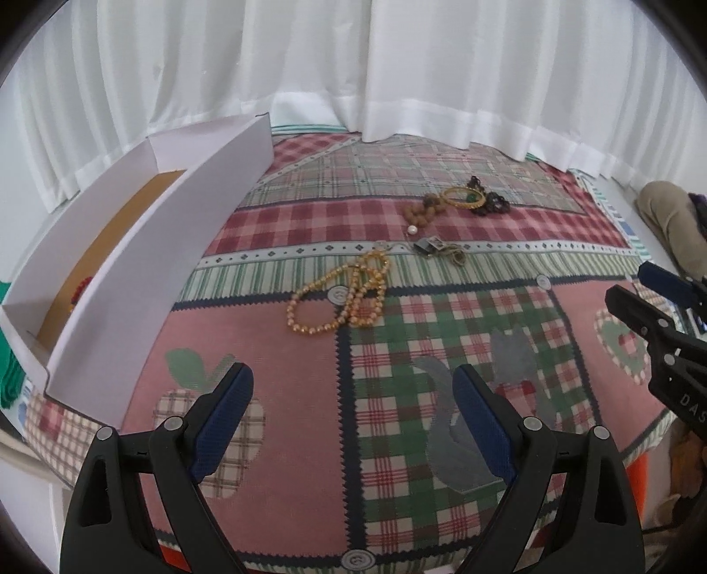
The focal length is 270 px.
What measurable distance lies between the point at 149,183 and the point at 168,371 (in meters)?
0.46

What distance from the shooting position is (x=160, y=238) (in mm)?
216

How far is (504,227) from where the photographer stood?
1.096ft

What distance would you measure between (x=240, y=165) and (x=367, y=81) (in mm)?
282

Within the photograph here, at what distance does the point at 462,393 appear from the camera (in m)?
0.10

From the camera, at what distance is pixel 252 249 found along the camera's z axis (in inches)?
11.82

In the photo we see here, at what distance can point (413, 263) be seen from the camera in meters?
0.29

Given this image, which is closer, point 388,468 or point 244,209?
point 388,468

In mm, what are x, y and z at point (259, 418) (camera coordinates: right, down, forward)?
(-71, 97, 186)

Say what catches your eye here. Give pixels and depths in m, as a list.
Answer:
- patchwork quilt (283,353): 0.222 m
- white box (133,274): 0.186 m

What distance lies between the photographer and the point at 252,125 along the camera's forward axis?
334 millimetres

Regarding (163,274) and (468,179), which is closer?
(163,274)

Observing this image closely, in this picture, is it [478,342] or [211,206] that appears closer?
[478,342]

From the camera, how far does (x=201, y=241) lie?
28.8cm

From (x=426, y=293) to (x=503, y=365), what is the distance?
10.3 centimetres

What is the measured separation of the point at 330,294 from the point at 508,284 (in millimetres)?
195

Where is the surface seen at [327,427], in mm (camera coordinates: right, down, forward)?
(-18, 100, 184)

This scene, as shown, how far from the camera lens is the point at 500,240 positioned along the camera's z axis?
0.32 m
